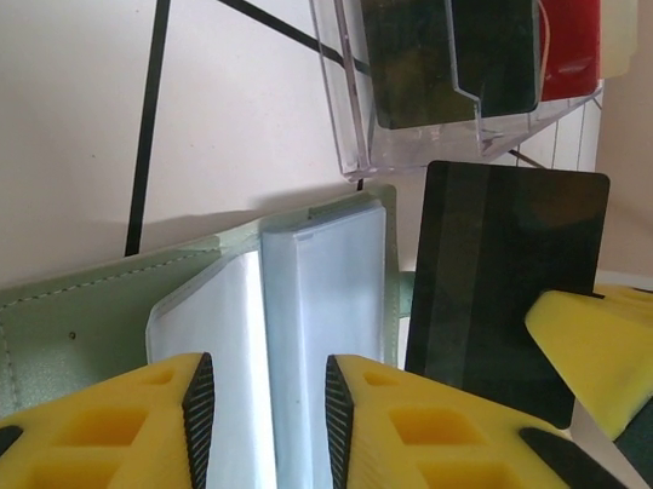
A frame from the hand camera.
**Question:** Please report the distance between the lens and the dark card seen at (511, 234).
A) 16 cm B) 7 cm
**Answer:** A

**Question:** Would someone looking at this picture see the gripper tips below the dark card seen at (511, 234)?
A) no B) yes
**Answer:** B

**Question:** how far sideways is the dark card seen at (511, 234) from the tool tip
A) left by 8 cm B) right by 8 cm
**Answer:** B

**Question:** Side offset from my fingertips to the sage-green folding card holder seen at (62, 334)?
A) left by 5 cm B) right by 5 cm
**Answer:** A

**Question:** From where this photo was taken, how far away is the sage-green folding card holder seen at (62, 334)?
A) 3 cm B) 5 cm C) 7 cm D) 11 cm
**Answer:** D

